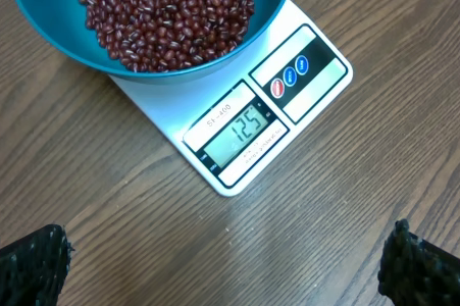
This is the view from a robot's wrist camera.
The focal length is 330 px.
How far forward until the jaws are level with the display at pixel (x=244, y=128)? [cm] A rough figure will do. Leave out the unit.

16

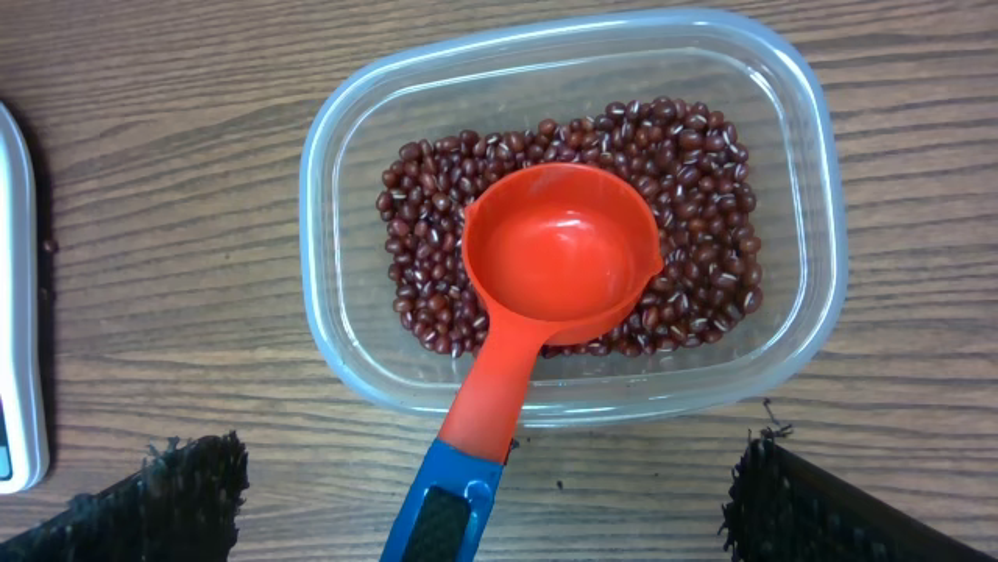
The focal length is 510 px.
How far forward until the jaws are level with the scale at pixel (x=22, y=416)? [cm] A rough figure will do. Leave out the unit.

12

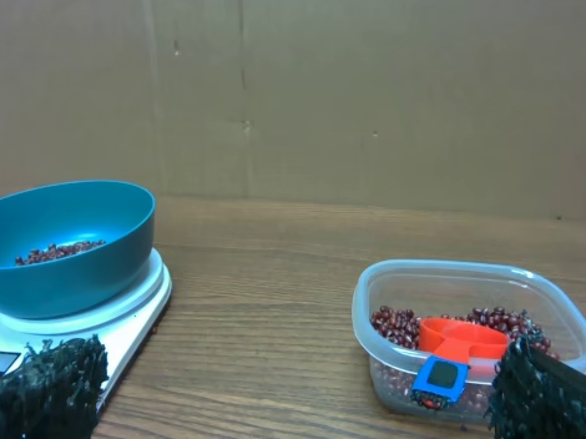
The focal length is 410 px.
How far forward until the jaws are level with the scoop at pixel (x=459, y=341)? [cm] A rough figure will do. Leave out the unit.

13

